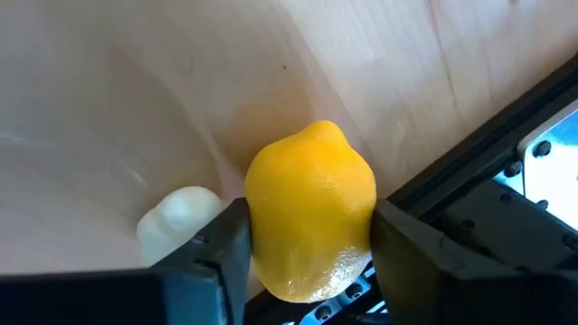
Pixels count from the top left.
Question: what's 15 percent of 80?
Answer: it's 12

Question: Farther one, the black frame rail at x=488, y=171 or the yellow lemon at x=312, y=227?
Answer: the black frame rail

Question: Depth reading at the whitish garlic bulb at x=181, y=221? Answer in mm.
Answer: roughly 105 mm

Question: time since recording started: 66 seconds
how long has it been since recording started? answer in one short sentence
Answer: it's been 66 seconds since recording started.

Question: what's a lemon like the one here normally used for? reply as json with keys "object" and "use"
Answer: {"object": "lemon", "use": "adding sour flavor to food and drinks"}

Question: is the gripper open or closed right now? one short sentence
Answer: it's closed around the lemon.

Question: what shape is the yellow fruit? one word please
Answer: oval

